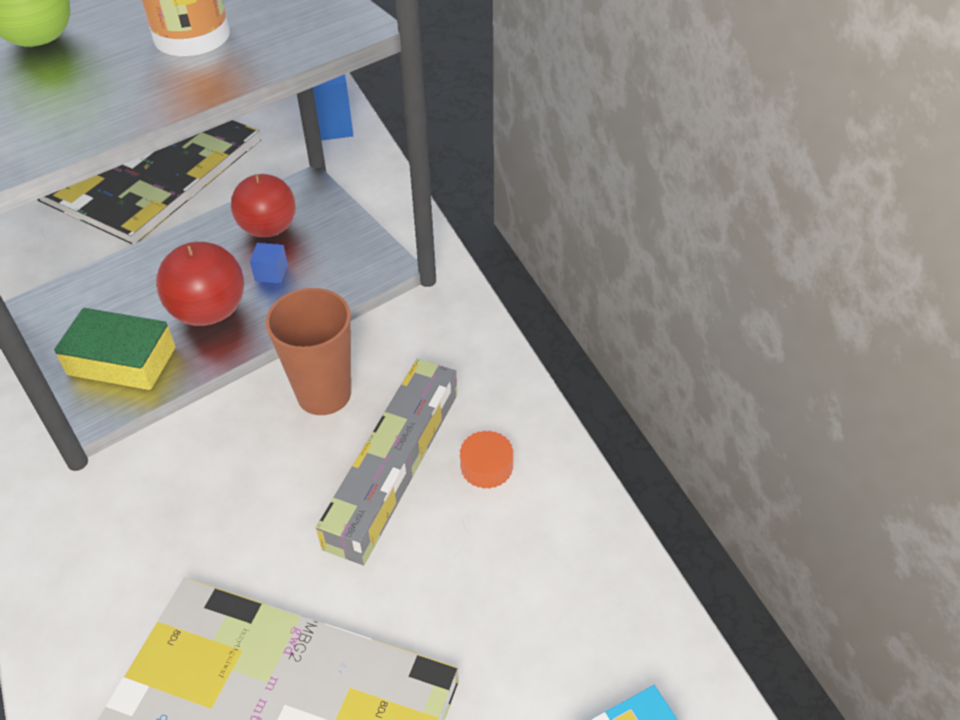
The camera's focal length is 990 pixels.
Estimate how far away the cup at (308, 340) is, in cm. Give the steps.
Real size ~ 11.7 cm
Edge pixels: (308, 288), (308, 412)
Size in the image = 412 - 288 = 124 px
Distance = focal length * real size / size in the image = 990 * 11.7 / 124 = 93.4 cm
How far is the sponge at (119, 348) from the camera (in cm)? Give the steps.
Real size ~ 9.9 cm
Edge pixels: (61, 338), (169, 357)
Size in the image = sqrt((169 - 61)**2 + (357 - 338)**2) = 110 px
Distance = focal length * real size / size in the image = 990 * 9.9 / 110 = 89.1 cm
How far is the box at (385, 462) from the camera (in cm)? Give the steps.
Real size ~ 20.1 cm
Edge pixels: (335, 555), (438, 365)
Size in the image = sqrt((438 - 335)**2 + (555 - 365)**2) = 216 px
Distance = focal length * real size / size in the image = 990 * 20.1 / 216 = 92.1 cm
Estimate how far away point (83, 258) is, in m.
1.081
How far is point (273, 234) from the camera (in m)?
1.056
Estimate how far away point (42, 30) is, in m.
0.793
